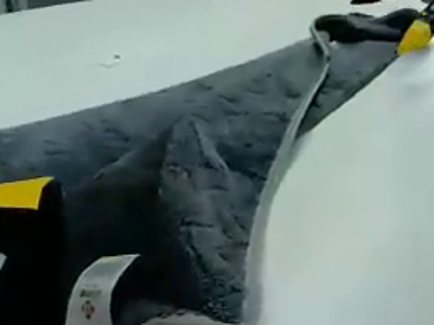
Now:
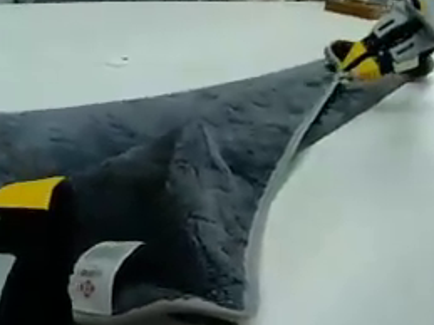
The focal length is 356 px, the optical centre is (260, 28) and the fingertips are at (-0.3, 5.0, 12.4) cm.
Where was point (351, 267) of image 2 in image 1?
[361, 259]
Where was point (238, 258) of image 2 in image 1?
[238, 263]
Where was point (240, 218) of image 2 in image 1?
[239, 218]
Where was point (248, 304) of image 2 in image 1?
[248, 312]
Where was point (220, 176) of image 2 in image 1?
[216, 175]
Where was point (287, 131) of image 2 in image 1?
[284, 118]
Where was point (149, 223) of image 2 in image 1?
[144, 233]
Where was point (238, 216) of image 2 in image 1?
[237, 216]
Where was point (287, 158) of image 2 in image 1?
[286, 146]
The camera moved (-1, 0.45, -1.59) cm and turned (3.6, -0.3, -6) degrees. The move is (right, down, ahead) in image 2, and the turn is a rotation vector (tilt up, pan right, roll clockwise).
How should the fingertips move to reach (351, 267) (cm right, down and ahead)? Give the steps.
Same point in image 1: (361, 259)
Lens distortion: large, but it has little effect on this depth
With the camera's turn undone = (361, 259) rotated by (-3.6, 0.3, 6) degrees = (341, 303)
Disparity in y = 303 - 267 = 36 px
Pixels from centre = 303 - 28 = 275 px
Depth = (focal length · move down - pixels from centre · move ahead) / disparity = (356 · 0.45 - 275 · (-1.59)) / 36 = (160.2 - (-437.25)) / 36 = 597.45 / 36 = 16.6 cm
Right of the camera ≈ 5.3 cm
Down from the camera ≈ 13.8 cm
Offset = (right, down, depth) - fingertips = (5.3, 13.8, 16.6) - (-0.3, 5.0, 12.4) = (5.6, 8.8, 4.2) cm
Between the fingers? no
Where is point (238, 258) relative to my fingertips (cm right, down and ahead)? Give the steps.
Same point in image 1: (238, 263)
Lens distortion: large, but it has little effect on this depth
With the camera's turn undone = (238, 263) rotated by (-3.6, 0.3, 6) degrees = (212, 293)
Disparity in y = 293 - 258 = 35 px
Pixels from centre = 293 - 28 = 265 px
Depth = (focal length · move down - pixels from centre · move ahead) / disparity = (356 · 0.45 - 265 · (-1.59)) / 35 = (160.2 - (-421.35)) / 35 = 581.55 / 35 = 16.6 cm
Right of the camera ≈ -1.2 cm
Down from the camera ≈ 12.7 cm
Offset = (right, down, depth) - fingertips = (-1.2, 12.7, 16.6) - (-0.3, 5.0, 12.4) = (-0.9, 7.7, 4.2) cm
Between the fingers? no
